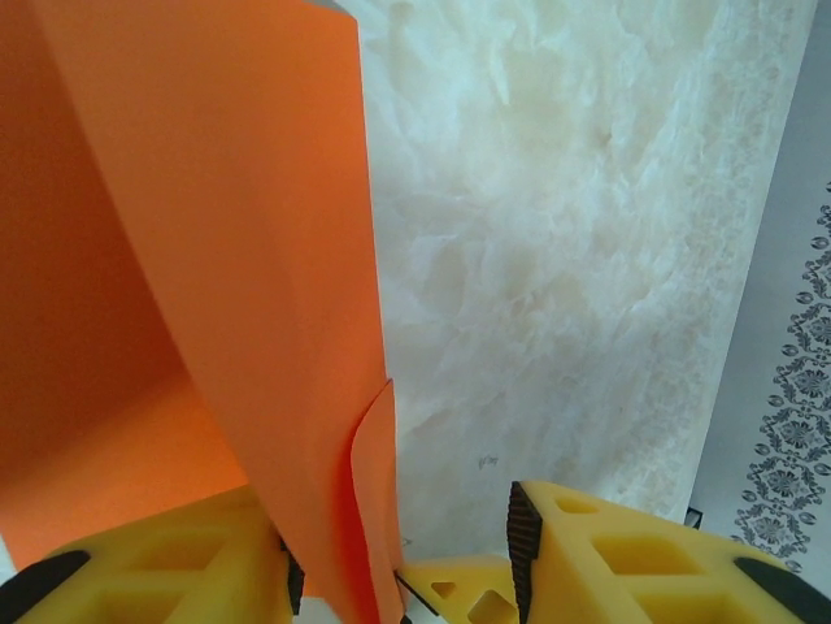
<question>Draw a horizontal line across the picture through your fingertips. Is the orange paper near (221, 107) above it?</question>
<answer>Yes.</answer>
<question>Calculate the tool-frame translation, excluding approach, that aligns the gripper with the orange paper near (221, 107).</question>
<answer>Move the gripper 37 millimetres to the left and 65 millimetres up.</answer>
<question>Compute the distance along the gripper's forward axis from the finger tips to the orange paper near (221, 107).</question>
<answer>Roughly 35 millimetres.</answer>
